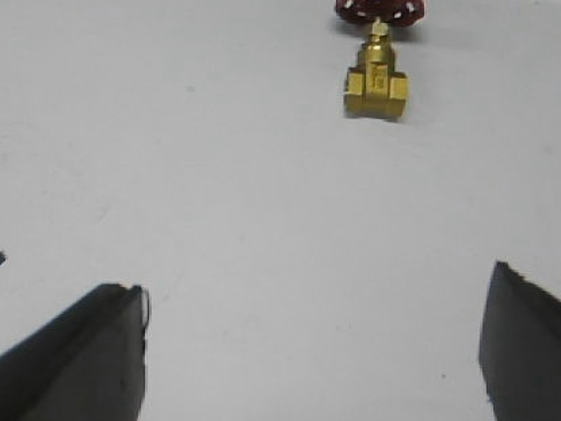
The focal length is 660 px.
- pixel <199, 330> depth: 338 mm
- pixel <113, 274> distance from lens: 347 mm
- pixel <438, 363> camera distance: 336 mm
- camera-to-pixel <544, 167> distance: 377 mm
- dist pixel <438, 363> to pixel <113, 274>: 171 mm
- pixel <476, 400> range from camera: 330 mm
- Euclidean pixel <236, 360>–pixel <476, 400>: 120 mm
